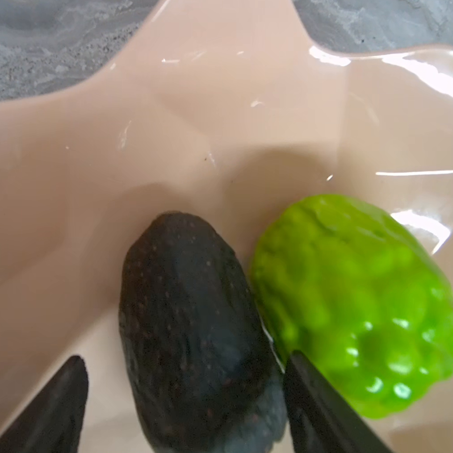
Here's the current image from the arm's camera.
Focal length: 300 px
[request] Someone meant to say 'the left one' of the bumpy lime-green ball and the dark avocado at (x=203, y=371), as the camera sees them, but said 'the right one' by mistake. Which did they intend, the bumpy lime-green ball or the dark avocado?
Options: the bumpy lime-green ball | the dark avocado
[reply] the dark avocado
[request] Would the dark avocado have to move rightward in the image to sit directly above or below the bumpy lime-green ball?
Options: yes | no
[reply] yes
